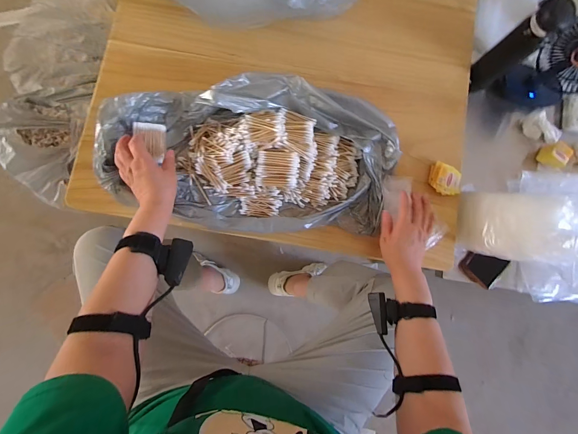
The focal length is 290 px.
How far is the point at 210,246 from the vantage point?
1.057 meters

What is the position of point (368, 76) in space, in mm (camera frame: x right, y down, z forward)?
(182, -324, 664)

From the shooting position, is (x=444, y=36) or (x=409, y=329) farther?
(x=444, y=36)

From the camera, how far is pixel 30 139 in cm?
80.6

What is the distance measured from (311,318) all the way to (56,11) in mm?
1345

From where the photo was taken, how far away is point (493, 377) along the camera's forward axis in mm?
1158

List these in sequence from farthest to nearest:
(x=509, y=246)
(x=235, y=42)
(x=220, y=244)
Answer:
(x=220, y=244) → (x=235, y=42) → (x=509, y=246)

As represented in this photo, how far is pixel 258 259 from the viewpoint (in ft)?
3.583

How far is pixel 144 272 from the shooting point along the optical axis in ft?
1.363

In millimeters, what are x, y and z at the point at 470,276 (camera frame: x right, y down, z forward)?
(413, 135, 656)

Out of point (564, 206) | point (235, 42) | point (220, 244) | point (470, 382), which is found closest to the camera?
point (564, 206)

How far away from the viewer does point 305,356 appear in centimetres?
58.9

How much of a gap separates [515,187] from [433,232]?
0.269m

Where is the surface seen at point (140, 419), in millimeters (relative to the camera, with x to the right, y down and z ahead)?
(-223, 304, 434)

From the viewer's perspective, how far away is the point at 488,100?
0.785 metres

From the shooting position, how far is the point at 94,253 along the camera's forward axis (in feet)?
1.973

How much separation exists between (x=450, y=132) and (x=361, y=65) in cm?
25.1

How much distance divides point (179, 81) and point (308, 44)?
0.300m

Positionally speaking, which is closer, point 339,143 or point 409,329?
point 409,329

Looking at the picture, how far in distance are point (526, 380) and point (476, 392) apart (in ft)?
0.686

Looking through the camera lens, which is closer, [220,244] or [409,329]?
[409,329]

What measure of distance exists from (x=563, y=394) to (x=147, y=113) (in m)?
1.792

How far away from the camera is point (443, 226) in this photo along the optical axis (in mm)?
612
